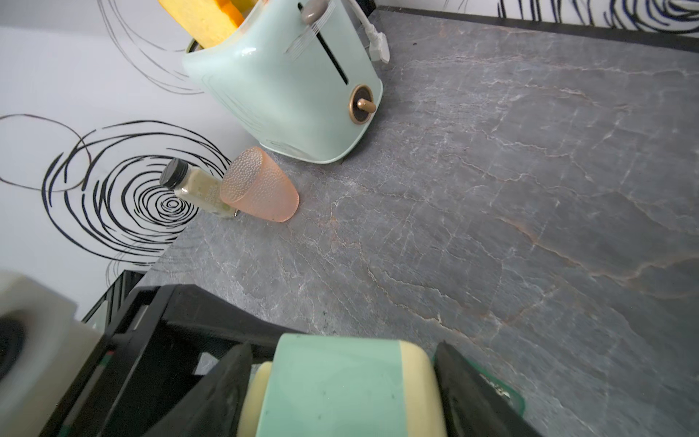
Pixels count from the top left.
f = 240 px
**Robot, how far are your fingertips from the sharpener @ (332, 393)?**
about 15 millimeters

